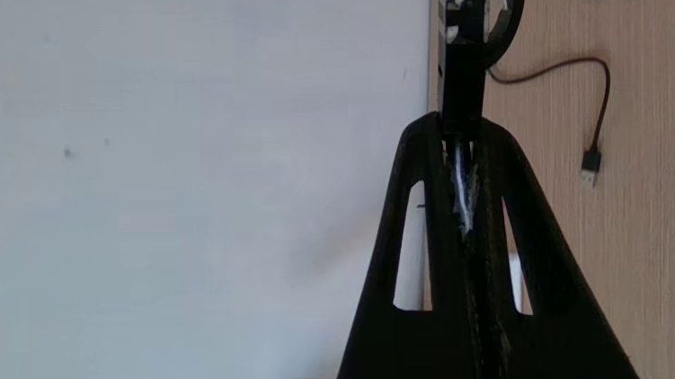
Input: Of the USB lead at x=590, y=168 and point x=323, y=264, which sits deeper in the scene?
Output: My answer is point x=323, y=264.
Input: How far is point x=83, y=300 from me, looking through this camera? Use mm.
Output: Depth: 426 mm.
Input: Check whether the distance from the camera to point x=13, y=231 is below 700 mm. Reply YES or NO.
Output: YES
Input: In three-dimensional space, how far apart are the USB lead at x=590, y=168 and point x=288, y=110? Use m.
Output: 0.261 m or so.
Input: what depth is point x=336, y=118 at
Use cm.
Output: I'd say 54.5 cm.
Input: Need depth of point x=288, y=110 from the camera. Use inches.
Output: Estimated at 20.3 in.
